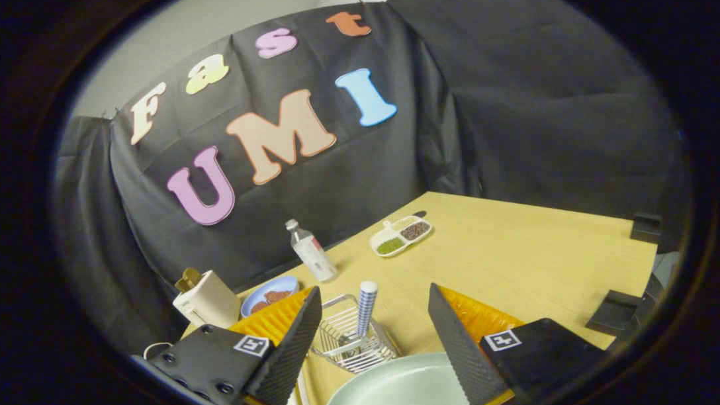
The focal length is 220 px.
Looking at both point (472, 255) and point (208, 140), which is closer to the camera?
point (472, 255)

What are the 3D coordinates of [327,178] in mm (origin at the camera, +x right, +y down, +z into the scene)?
(-129, -108, 835)

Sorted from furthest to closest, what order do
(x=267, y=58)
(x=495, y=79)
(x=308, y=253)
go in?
1. (x=267, y=58)
2. (x=495, y=79)
3. (x=308, y=253)

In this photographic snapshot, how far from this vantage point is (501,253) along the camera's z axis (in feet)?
1.023

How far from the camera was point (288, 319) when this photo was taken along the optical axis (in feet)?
0.311

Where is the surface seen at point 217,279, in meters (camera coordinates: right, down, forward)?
(-0.464, 0.276, 0.541)

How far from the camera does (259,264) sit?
83.3cm

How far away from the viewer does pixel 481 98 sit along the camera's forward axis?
724 millimetres

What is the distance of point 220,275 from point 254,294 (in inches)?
15.94

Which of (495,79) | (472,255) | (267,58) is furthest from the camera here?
(267,58)

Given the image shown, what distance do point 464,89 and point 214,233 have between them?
51.70 inches

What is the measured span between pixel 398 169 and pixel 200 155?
0.841 m

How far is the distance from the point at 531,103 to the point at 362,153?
727mm

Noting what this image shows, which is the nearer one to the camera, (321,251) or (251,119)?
(321,251)

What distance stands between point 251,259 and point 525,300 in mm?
942

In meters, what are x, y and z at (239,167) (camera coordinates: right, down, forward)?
(-0.482, -0.160, 0.762)

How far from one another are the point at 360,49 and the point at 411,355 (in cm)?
119.5

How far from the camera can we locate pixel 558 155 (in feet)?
1.757

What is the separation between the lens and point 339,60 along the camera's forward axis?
77.1 centimetres

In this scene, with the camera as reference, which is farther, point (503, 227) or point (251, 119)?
point (251, 119)

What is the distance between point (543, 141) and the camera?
1.874 ft

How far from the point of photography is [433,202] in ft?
2.212

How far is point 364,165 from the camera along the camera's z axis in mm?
848
